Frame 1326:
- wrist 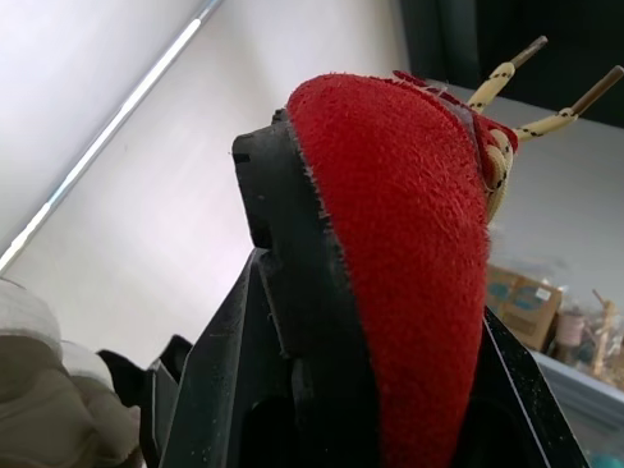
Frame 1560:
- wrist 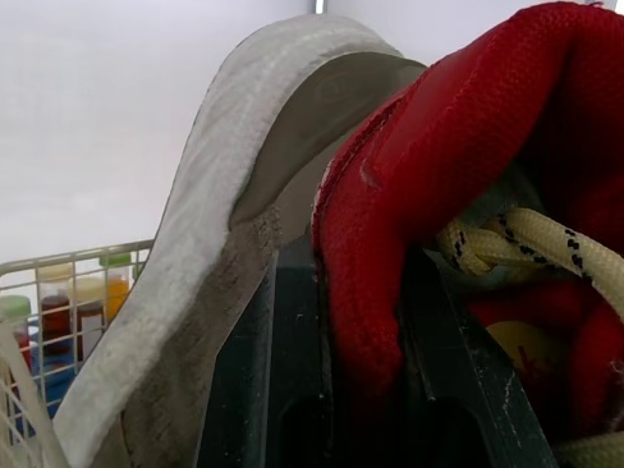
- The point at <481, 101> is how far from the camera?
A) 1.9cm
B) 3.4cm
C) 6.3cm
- C)
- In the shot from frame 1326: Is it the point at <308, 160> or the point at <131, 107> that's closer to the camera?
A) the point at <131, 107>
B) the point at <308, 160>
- B)
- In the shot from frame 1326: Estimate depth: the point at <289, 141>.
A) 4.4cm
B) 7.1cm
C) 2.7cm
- B)
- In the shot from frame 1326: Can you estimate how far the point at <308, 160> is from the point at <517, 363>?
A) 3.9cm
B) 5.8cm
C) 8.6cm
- A)
